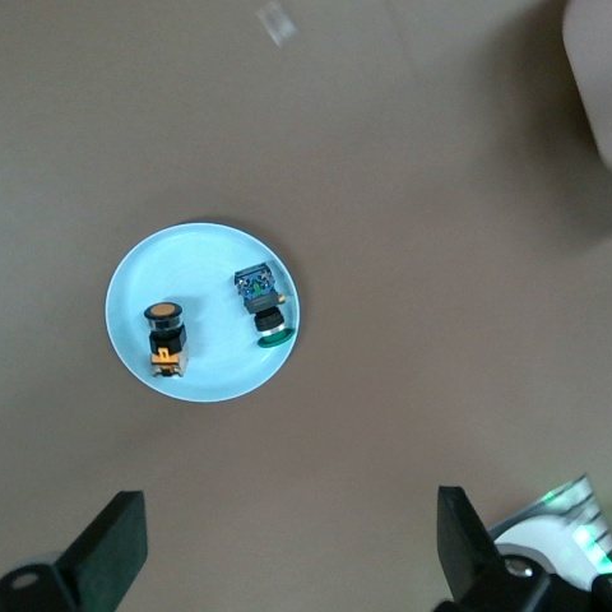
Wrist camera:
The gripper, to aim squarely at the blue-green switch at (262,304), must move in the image up.
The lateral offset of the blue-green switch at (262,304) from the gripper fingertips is 2.0in left.
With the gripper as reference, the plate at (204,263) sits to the left.
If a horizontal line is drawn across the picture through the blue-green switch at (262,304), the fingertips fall below it.
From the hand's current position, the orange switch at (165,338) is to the left.
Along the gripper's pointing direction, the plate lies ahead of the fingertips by 12.8in.
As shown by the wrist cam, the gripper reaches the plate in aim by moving up.
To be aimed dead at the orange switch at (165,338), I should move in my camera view up.
